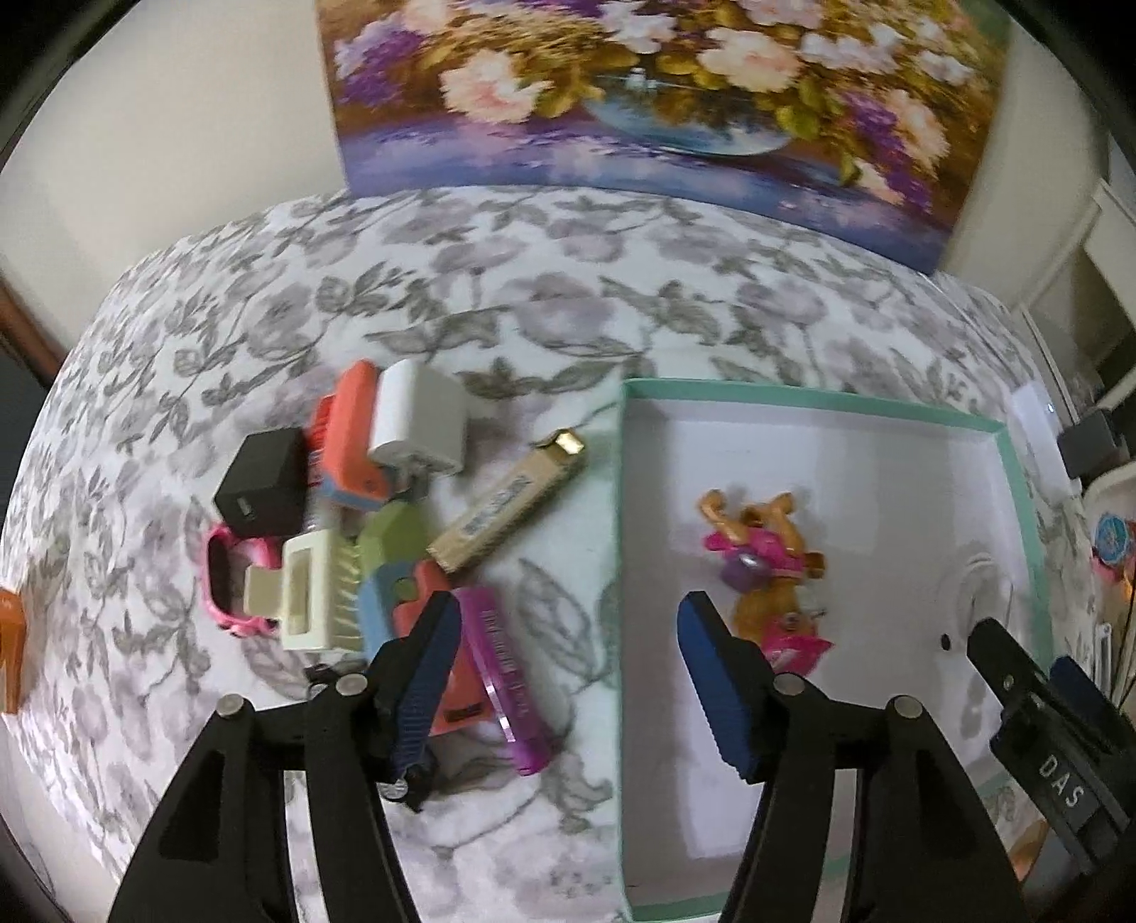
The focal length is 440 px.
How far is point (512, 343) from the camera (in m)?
0.235
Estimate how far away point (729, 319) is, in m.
0.244
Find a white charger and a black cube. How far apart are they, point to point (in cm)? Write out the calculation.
White charger: pixel (419, 405), depth ≈ 18.0 cm
Black cube: pixel (262, 491), depth ≈ 16.1 cm
Difference across the image ≈ 8.1 cm
Depth difference = 18.0 - 16.1 = 1.9 cm
Total distance = sqrt(difference across the image^2 + depth difference^2) = sqrt(8.1^2 + 1.9^2) = 8.3 cm
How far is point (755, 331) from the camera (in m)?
0.243
